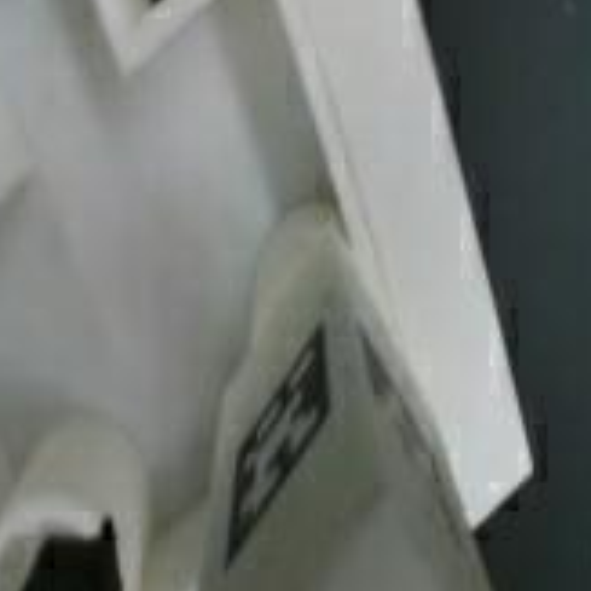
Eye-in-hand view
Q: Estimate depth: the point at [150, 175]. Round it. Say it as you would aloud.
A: fourteen centimetres
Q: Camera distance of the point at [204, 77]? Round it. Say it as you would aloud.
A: fourteen centimetres
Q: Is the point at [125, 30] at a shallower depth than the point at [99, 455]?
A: yes
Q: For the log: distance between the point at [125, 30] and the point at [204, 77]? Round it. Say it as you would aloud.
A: three centimetres
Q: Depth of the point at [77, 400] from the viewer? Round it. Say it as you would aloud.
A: fifteen centimetres
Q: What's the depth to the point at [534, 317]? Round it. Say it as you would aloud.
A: sixteen centimetres
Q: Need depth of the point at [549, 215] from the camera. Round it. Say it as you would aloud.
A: fifteen centimetres
